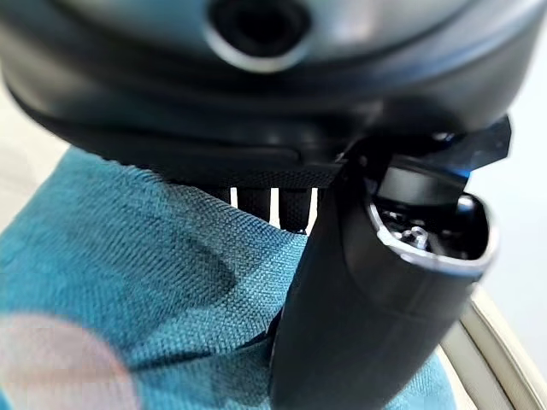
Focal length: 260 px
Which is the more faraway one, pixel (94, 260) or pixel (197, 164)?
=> Pixel (94, 260), it's more distant.
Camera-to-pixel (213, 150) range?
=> The depth is 6.0 cm.
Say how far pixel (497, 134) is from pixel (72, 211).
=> Roughly 13.2 cm.
